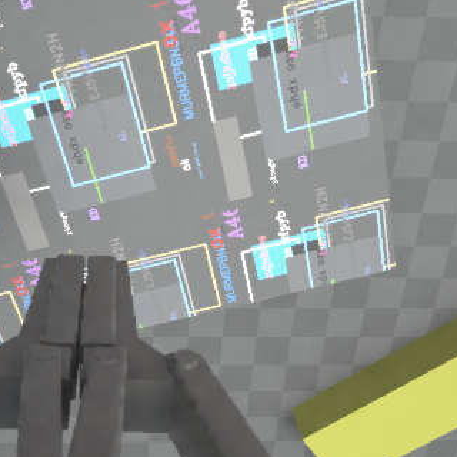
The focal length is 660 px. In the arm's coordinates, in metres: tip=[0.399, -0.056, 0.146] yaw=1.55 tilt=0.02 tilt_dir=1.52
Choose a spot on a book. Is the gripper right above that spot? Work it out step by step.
Book: at (60, 116)
Where the gripper would land: (94, 154)
Error right in the picture ≈ -0.013 m
Error up in the picture ≈ 0.015 m
Picture right, in the arm's axes = (cos(yaw), sin(yaw)) = (cos(1.55), sin(1.55)) = (0.021, 1.000)
Picture up, in the arm's axes = (-sin(yaw), cos(yaw)) = (-1.000, 0.021)
Move = error right × picture right + error up × picture up = -0.013 × (0.021, 1.000) + 0.015 × (-1.000, 0.021) = (-0.015, -0.013) m
New position = tip + move = (0.399, -0.056) + (-0.015, -0.013) = (0.384, -0.069) m
Length of the move = √((-0.015)² + (-0.013)²) = 0.01985 m
Lined up (within 0.02 m)? 0.01985 < 0.02, so yes
